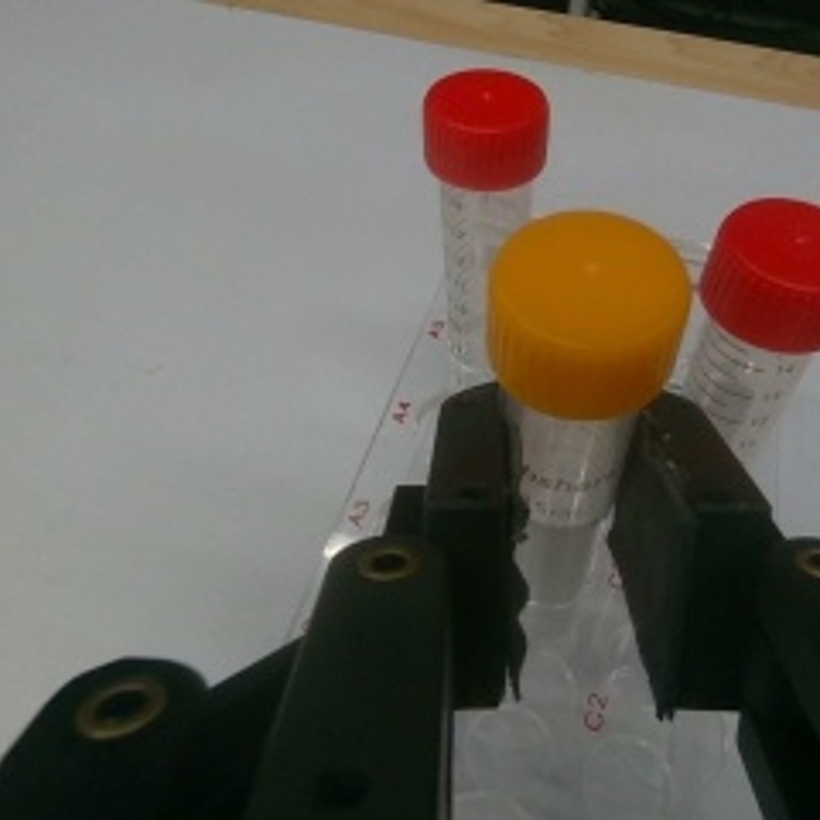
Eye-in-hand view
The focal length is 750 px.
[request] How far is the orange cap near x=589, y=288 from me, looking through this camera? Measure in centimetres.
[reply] Approx. 6.0 cm
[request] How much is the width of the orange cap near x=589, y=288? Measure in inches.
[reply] Approx. 0.6 in
